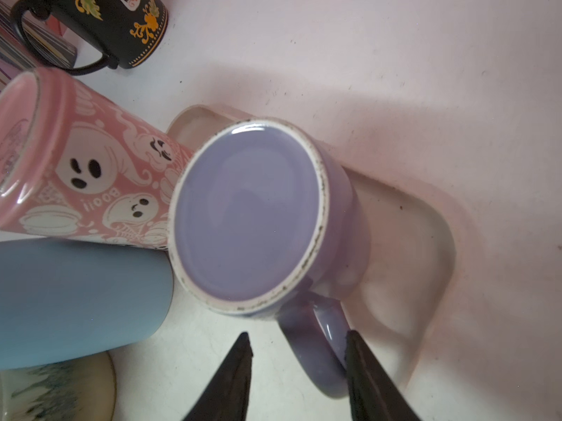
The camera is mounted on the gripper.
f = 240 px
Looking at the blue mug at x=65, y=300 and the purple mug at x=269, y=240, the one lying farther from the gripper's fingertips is the blue mug.
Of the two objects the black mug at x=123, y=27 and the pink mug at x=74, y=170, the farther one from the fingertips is the black mug.
